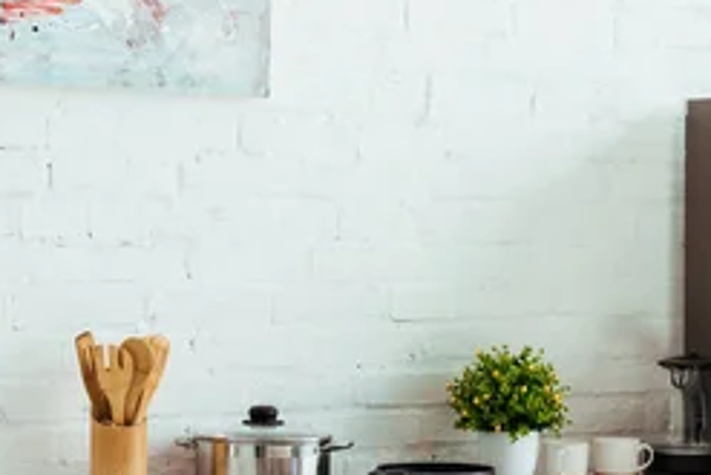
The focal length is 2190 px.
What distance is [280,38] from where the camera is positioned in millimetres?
4131

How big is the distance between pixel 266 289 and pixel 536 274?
2.12 ft

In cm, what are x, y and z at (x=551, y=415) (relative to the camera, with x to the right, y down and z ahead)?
(37, 34, 412)

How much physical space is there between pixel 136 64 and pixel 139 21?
0.08 metres

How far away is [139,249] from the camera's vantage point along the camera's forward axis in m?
3.98

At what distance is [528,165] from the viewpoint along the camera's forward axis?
14.7 feet

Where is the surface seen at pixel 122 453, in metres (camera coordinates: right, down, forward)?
(-0.40, 0.37, 3.74)

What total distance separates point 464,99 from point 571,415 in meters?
0.70

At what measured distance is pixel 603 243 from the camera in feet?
15.0

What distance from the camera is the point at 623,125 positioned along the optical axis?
4598 millimetres

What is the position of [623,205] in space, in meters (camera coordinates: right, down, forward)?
(0.56, -0.07, 4.60)

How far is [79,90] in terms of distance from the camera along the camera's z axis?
153 inches

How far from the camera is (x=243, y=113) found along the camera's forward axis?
4.09 m

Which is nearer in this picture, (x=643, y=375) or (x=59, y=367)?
(x=59, y=367)

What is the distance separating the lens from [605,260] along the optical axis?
15.0 ft

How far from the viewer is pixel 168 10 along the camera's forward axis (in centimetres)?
397

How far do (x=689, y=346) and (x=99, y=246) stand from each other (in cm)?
139

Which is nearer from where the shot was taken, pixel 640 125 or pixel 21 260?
pixel 21 260

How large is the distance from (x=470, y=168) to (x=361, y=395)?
52 centimetres

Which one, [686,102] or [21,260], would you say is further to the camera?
[686,102]

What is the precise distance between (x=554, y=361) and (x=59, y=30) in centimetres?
129
